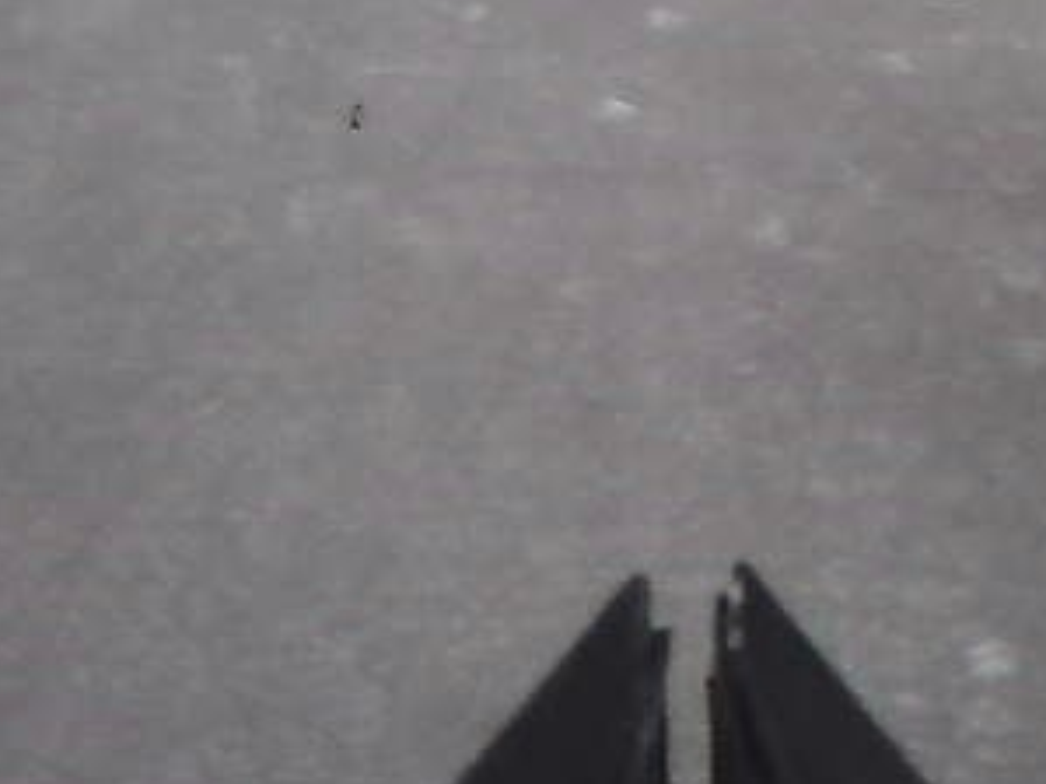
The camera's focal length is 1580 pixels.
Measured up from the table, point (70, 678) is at 0 millimetres.
